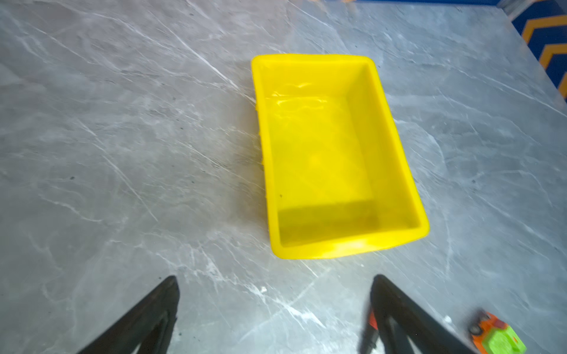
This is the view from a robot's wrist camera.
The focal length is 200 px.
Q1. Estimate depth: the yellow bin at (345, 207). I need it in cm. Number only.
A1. 29.3

